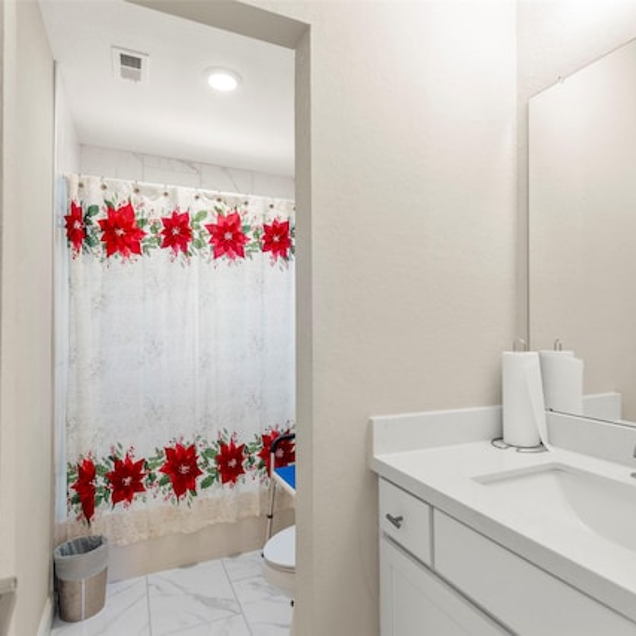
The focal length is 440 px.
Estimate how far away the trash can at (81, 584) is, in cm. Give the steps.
Edge pixels: (80, 536), (80, 621)
True size ≈ 36.9 cm
Size in pixels = 621 - 536 = 85 px
Distance = focal length × true size / size in pixels = 440 × 36.9 / 85 = 191.0 cm
